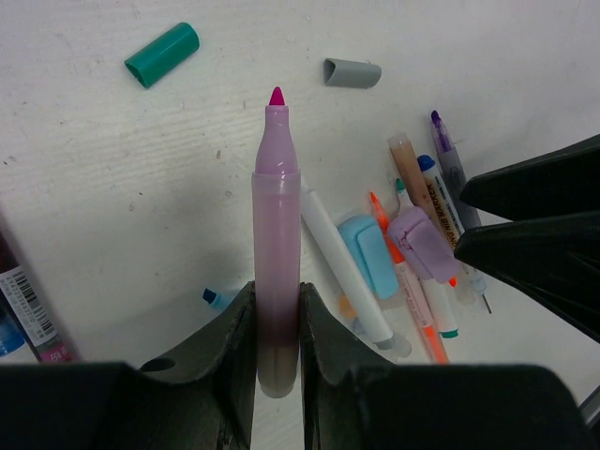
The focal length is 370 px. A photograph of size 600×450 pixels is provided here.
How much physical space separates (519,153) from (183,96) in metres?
0.240

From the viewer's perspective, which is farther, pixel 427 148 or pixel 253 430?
pixel 427 148

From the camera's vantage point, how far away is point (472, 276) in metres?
0.245

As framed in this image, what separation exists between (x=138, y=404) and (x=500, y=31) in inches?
12.01

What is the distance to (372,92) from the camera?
8.08 inches

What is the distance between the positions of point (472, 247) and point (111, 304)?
0.149 metres

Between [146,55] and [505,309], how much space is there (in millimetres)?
283

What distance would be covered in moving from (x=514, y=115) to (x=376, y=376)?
0.289m

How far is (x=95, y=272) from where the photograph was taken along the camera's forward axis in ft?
0.488

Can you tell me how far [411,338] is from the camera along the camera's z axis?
23.2cm

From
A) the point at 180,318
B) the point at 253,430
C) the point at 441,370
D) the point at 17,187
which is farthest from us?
the point at 253,430

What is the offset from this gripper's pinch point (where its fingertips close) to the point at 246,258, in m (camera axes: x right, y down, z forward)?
(-0.021, -0.010, 0.030)

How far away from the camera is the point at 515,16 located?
0.257 meters

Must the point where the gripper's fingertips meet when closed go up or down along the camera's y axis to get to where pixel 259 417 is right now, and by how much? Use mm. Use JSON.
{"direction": "down", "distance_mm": 74}

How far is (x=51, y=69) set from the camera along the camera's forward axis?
0.450ft

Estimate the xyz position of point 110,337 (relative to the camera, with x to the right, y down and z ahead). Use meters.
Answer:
(-0.083, 0.047, 0.153)

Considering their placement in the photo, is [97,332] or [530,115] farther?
[530,115]

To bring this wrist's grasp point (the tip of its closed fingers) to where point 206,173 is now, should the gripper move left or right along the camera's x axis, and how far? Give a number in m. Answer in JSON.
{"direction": "left", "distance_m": 0.037}

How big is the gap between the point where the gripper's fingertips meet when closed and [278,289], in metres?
0.032

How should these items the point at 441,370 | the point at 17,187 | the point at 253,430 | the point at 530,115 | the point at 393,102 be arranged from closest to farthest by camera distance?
the point at 441,370, the point at 17,187, the point at 253,430, the point at 393,102, the point at 530,115

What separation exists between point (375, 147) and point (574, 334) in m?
0.270

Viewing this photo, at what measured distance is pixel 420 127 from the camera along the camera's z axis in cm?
22.3

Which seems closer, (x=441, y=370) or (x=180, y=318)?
(x=441, y=370)

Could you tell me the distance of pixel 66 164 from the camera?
5.57 inches

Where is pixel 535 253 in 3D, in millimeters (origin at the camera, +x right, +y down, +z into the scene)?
(81, 9, 128)

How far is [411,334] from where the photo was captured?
0.231m

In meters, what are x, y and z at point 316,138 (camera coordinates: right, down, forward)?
(0.006, -0.047, 0.191)
